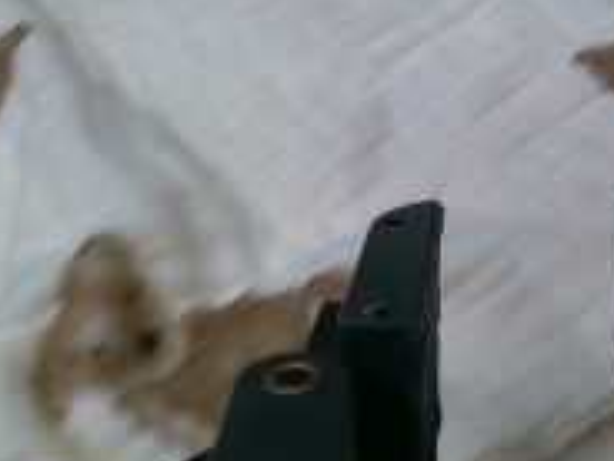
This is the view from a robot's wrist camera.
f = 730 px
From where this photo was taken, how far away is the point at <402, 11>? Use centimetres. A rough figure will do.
21
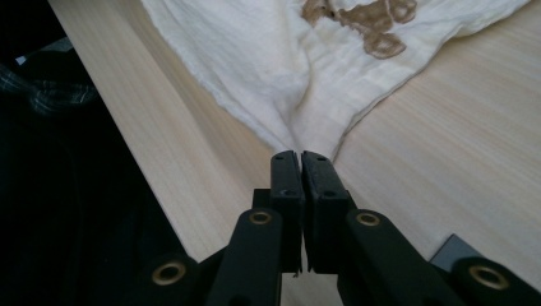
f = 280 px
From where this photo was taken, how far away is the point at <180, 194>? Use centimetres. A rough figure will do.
14
